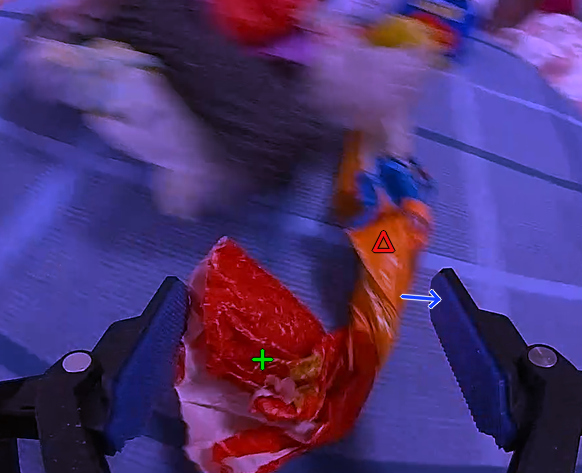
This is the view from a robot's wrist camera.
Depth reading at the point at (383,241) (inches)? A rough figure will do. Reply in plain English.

Roughly 5 inches from the viewpoint.

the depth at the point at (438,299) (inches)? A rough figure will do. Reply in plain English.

Estimated at 4 inches.

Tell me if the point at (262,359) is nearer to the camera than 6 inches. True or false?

true

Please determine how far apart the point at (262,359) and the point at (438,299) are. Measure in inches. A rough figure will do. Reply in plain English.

2 inches

